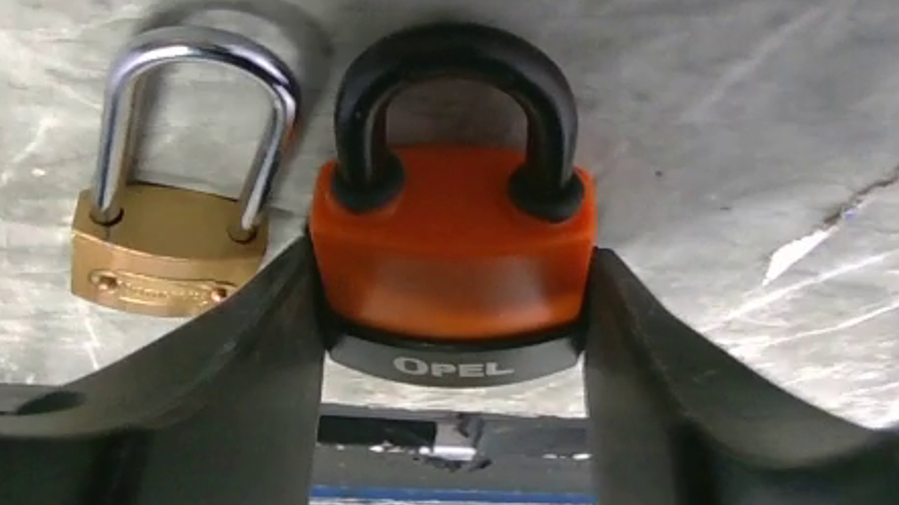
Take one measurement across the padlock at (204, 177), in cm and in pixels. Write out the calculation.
True size ~ 2.5 cm
Opposite edges: (99, 152), (270, 193)
Apparent size = sqrt((270 - 99)**2 + (193 - 152)**2) = 176 px
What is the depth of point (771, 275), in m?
0.167
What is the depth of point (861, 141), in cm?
12.7
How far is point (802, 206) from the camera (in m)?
0.144
